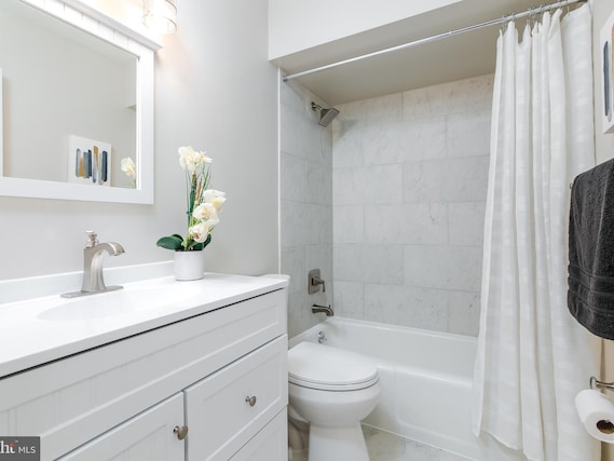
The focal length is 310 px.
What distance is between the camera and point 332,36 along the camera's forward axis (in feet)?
5.53

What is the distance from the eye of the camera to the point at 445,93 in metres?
2.21

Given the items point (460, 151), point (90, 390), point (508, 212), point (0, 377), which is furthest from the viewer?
point (460, 151)

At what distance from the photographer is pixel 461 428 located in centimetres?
160

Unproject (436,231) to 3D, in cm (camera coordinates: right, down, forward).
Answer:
(93, 1, 225)

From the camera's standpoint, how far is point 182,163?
1.22 m

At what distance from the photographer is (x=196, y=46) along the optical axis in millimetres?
1449

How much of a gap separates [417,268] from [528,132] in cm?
118

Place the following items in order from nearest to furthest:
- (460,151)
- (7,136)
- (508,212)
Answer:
(7,136)
(508,212)
(460,151)

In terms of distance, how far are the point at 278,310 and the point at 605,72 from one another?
1.34 m

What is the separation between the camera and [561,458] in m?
1.23

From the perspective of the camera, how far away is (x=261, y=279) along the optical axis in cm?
126

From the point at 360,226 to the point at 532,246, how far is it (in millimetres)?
1294

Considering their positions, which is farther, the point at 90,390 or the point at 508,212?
the point at 508,212

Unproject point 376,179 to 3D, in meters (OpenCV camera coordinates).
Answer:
(0.55, -0.40, 2.47)

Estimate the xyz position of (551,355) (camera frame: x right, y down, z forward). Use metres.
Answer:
(1.03, 0.53, 1.31)

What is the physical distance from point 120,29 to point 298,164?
124 centimetres

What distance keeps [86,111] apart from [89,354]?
0.87m

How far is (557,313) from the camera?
1.26 meters

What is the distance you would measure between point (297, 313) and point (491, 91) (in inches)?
77.8

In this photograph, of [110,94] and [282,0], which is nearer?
[110,94]

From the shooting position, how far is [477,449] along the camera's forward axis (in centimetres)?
156

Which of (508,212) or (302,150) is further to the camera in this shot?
(302,150)
